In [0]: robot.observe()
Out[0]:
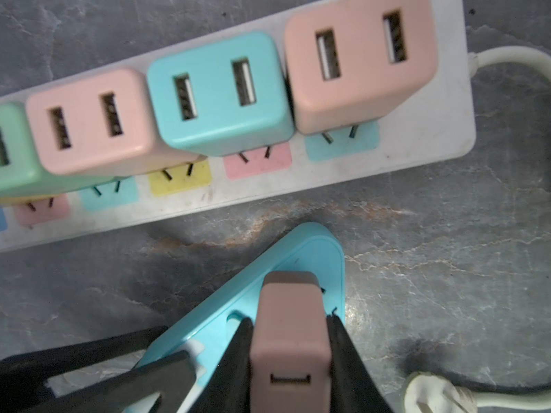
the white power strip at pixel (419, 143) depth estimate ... 105 mm
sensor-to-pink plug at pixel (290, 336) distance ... 74 mm
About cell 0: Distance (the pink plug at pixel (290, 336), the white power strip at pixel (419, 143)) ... 96 mm
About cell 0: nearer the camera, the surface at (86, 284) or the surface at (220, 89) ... the surface at (220, 89)
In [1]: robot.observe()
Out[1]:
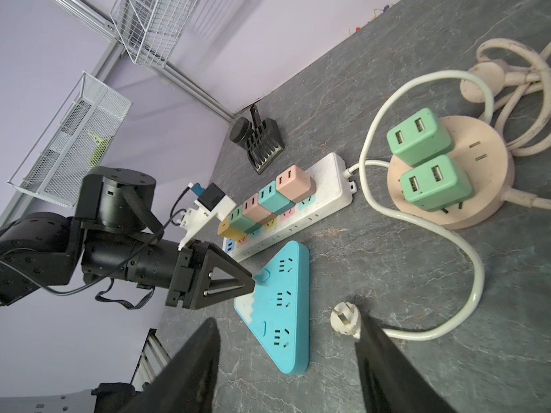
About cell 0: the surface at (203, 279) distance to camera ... 162 mm
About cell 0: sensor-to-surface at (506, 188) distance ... 131 mm
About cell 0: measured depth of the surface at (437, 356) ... 151 mm
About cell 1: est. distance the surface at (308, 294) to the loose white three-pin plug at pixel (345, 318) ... 83 mm
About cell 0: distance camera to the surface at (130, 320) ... 173 mm
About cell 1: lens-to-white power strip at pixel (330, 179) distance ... 324 mm
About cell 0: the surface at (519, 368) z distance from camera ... 146 mm
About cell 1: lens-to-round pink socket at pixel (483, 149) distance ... 190 mm
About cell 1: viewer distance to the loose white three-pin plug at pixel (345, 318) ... 237 mm
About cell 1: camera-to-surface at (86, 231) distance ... 276 mm
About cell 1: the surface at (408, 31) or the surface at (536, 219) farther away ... the surface at (408, 31)
